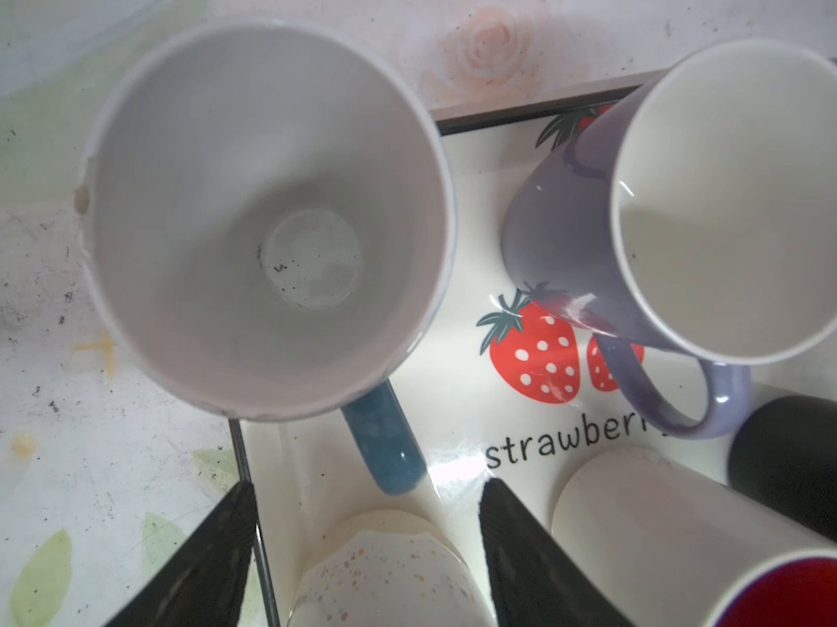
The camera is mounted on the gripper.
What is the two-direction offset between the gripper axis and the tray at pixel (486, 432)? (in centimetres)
right by 6.4, then down by 5.5

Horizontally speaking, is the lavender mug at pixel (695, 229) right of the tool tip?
Yes

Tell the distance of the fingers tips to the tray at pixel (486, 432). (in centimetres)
11.5

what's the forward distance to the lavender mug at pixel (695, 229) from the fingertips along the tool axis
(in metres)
0.093

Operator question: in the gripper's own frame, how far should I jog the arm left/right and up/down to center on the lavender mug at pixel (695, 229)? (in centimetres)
right by 14.9, then up by 4.4

